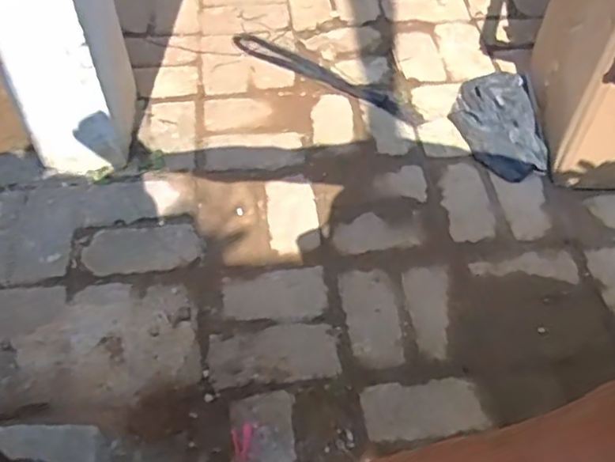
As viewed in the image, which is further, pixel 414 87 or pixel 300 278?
pixel 414 87

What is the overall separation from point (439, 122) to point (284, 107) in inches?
13.06

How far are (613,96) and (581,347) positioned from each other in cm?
40.3

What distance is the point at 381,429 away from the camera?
907 millimetres

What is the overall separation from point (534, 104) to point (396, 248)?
48.3cm

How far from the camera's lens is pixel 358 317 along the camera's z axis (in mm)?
1022

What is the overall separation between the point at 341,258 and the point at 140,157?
461 millimetres

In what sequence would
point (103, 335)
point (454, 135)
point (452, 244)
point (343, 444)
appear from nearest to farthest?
point (343, 444) < point (103, 335) < point (452, 244) < point (454, 135)

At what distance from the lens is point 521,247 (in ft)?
3.644

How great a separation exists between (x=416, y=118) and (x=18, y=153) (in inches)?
32.19

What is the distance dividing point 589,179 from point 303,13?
79.1 centimetres

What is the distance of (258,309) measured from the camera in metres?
1.031

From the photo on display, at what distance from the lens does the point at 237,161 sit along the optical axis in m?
1.238

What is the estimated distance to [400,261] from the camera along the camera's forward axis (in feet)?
3.573

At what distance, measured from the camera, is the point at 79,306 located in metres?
1.032

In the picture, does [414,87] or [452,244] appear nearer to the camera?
[452,244]

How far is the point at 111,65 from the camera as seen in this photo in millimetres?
1375

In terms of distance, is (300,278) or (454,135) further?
(454,135)

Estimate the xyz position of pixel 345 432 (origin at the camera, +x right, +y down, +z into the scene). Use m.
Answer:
(0.056, 0.294, 0.911)

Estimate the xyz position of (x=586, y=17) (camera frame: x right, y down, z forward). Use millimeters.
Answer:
(453, -345, 1011)

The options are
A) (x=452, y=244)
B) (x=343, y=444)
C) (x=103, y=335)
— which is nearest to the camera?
(x=343, y=444)

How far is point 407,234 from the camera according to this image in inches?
44.43

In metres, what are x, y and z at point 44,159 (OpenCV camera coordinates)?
(-0.504, -0.137, 1.197)
